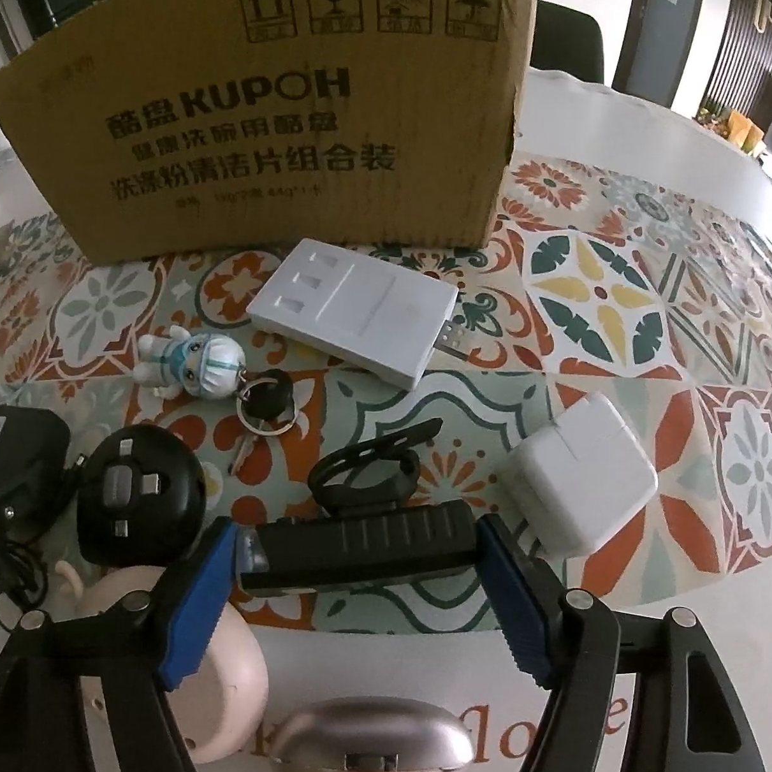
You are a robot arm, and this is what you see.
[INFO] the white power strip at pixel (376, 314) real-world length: 8.7 cm
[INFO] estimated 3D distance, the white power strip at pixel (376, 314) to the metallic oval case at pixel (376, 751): 14.9 cm
